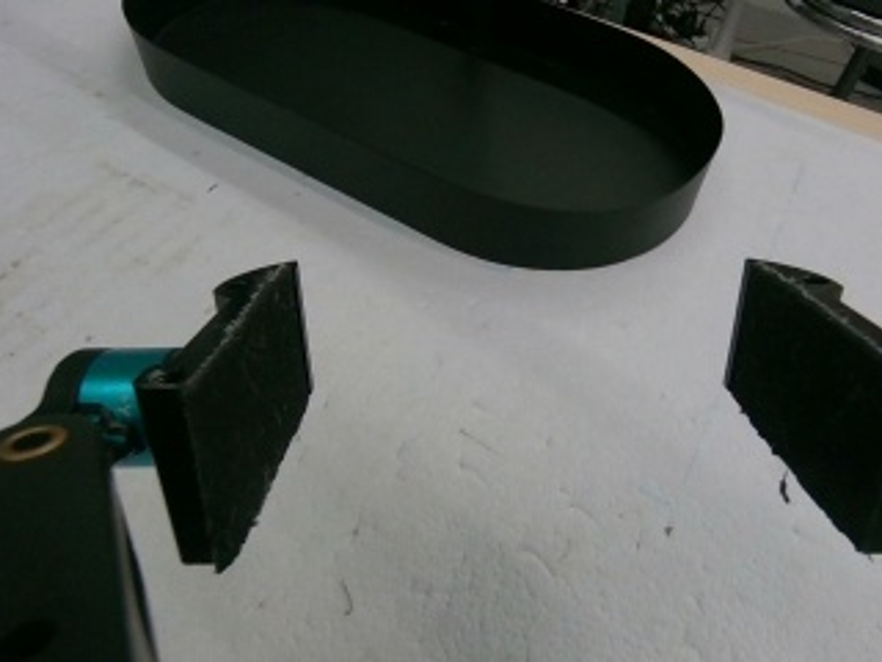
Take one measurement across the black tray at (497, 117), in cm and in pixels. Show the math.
Physical size ~ 21.0 cm
Edge pixels: (232, 133), (720, 133)
Apparent size = 720 - 232 = 488 px
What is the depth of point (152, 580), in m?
0.148
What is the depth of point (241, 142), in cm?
26.5
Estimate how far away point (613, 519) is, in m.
0.167
